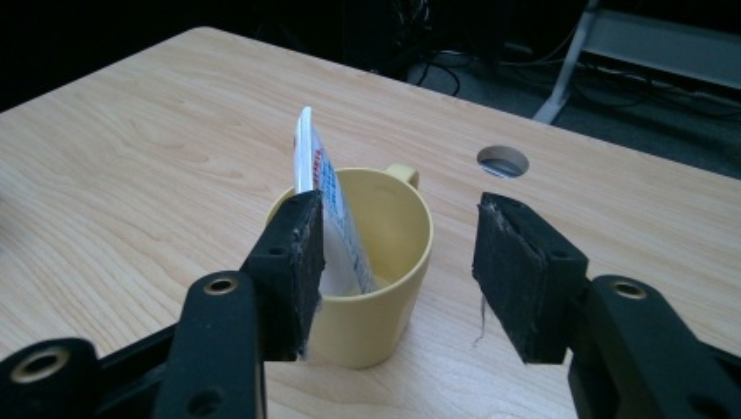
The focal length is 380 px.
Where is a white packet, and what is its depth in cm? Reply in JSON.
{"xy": [346, 274], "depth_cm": 15.9}
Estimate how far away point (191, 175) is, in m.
0.373
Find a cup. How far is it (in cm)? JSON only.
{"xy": [359, 325], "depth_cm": 18.2}
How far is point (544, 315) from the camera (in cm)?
7.5
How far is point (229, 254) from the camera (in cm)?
30.6
